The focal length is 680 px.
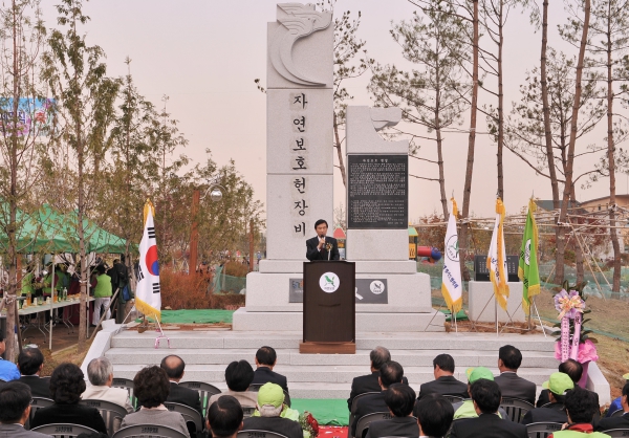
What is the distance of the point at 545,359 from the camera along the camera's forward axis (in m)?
9.67

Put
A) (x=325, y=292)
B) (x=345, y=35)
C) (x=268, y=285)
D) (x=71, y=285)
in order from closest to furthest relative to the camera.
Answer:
(x=325, y=292) < (x=268, y=285) < (x=71, y=285) < (x=345, y=35)

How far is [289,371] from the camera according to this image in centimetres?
921

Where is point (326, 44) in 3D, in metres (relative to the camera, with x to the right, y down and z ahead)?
(0.23, -3.27, 12.66)

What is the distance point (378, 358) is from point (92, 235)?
9.26 meters

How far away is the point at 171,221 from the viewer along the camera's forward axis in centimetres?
2019

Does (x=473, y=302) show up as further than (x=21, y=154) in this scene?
Yes

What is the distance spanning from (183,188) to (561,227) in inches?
437

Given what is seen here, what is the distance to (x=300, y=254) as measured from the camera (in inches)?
486

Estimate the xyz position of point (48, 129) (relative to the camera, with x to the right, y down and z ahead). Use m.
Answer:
(-4.34, -1.46, 11.04)

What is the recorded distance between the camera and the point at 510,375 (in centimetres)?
575

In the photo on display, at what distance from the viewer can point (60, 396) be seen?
444 centimetres

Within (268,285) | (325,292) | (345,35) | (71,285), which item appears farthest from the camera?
(345,35)

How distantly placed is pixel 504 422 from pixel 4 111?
28.3ft

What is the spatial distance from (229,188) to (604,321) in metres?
15.4

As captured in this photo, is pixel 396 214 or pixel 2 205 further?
pixel 396 214

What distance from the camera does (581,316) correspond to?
8.65 metres

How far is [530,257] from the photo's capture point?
1053 centimetres

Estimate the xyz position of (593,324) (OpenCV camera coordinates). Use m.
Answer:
(6.15, 2.32, 14.89)

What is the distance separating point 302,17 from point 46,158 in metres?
5.28

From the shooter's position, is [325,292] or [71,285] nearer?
[325,292]

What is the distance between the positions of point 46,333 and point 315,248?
8.01 meters

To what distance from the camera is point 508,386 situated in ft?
18.6
